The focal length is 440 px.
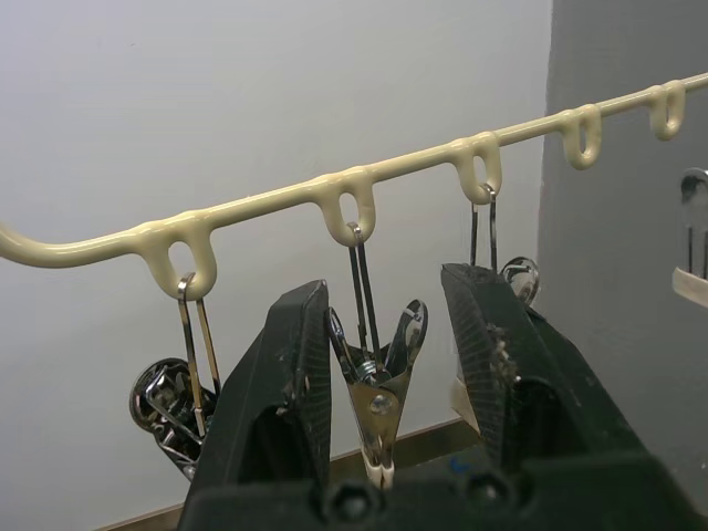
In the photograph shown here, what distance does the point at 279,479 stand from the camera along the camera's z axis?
0.229 ft

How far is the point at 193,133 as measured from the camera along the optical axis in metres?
0.613

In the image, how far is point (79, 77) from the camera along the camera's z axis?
54.4cm

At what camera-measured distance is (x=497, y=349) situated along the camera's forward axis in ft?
0.234

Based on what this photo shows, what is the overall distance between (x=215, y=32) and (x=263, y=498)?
64.1 centimetres

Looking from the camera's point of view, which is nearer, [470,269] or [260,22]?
[470,269]

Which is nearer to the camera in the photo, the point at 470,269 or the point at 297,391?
the point at 297,391

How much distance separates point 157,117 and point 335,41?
26.5 cm

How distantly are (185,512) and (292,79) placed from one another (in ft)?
2.084

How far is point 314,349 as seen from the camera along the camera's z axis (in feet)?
0.278

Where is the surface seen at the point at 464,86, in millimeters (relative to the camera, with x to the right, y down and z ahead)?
(171, -283, 694)

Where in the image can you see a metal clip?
(376, 386)

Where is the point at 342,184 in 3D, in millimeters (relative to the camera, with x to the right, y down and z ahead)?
(-4, -28, 152)

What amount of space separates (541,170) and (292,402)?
2.648 feet

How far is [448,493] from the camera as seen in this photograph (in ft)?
0.184

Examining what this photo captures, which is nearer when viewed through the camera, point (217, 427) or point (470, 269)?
point (217, 427)

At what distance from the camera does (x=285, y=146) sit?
65.1cm

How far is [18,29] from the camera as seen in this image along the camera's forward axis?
52.2 centimetres
